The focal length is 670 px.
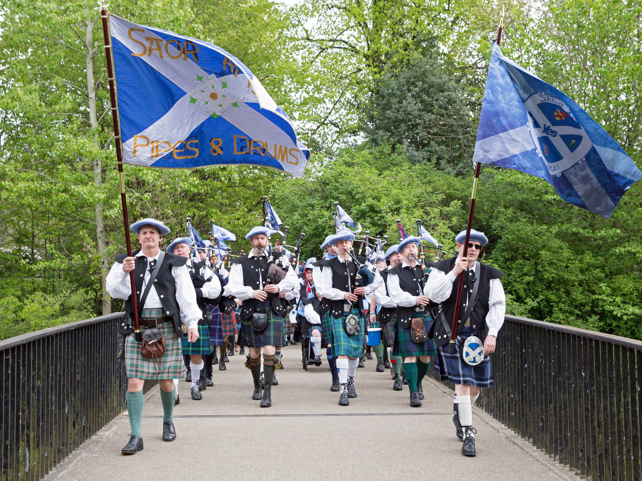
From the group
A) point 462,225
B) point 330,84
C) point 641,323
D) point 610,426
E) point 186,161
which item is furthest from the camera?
point 330,84

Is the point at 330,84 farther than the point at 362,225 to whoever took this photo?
Yes

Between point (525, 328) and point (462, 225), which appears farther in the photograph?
point (462, 225)

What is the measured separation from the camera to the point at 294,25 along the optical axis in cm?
3202

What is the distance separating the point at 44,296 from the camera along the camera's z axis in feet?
64.6

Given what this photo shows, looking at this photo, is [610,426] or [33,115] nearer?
[610,426]

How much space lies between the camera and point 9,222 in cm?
2286

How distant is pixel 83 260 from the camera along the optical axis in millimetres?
20357

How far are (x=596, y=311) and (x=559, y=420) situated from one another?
15.1 metres

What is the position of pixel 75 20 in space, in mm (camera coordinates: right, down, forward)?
(-6626, -5952, 17940)

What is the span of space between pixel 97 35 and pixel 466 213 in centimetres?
1303

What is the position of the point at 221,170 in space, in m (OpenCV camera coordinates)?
(-3.33, -2.34, 22.35)

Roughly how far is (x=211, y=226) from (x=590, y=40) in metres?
12.3

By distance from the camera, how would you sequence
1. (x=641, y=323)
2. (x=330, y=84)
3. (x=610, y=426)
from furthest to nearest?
(x=330, y=84) → (x=641, y=323) → (x=610, y=426)

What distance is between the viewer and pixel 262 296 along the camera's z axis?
7.73 metres

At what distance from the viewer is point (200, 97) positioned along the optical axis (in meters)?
5.92

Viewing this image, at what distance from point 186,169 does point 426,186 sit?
48.1 feet

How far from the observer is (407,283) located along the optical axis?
8085 millimetres

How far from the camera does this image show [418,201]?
20474 mm

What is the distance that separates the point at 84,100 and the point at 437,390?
18.1 metres

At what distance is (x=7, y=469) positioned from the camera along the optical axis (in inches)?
157

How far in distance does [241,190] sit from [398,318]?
1912 cm

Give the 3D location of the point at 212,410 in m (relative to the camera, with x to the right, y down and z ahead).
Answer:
(-1.20, 1.90, 7.41)
